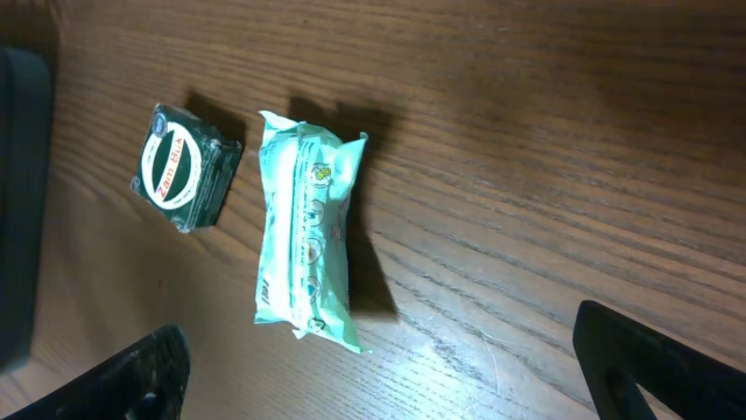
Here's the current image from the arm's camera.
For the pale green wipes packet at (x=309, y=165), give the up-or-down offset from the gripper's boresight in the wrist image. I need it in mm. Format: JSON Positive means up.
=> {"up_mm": 17}
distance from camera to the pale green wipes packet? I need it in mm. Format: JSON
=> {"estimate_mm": 173}
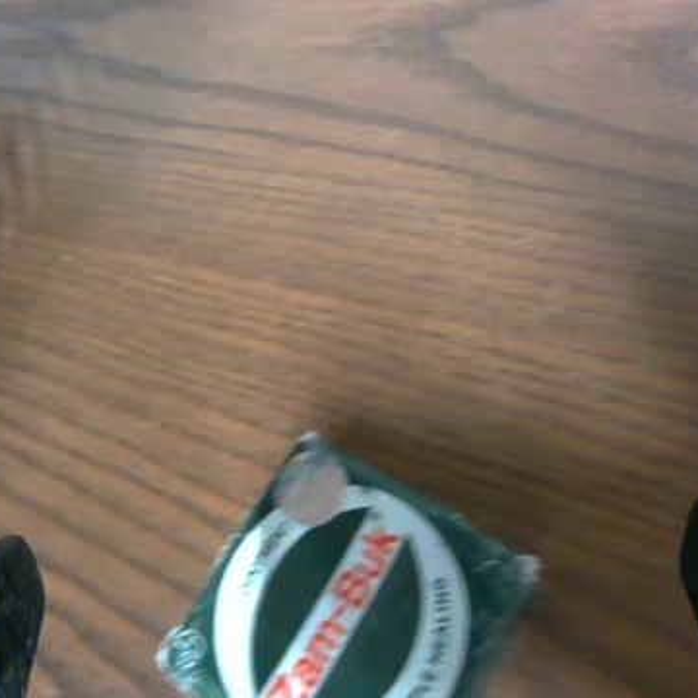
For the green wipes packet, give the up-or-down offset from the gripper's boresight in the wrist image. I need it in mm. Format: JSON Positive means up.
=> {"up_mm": -33}
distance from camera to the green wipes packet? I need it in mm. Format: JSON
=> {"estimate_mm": 134}
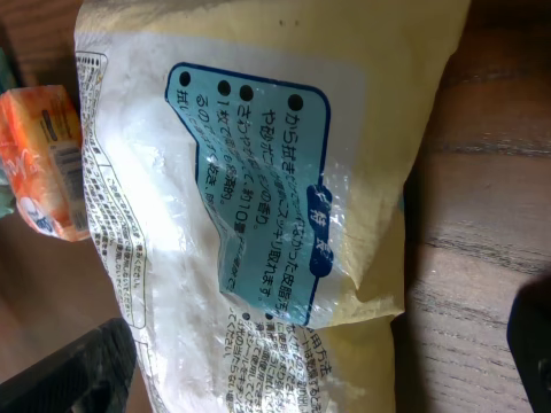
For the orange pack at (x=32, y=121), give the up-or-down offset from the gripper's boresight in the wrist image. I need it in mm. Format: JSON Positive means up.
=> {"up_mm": 36}
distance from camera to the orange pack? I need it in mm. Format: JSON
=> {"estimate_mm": 167}
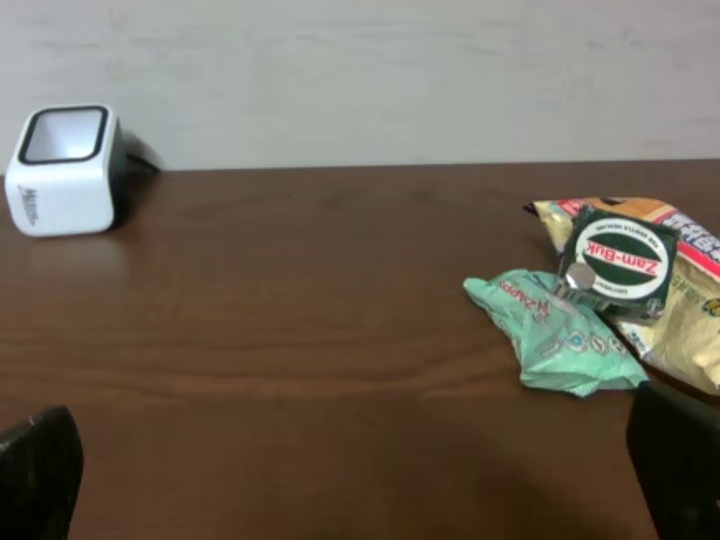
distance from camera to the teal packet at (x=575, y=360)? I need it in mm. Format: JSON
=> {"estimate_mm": 307}
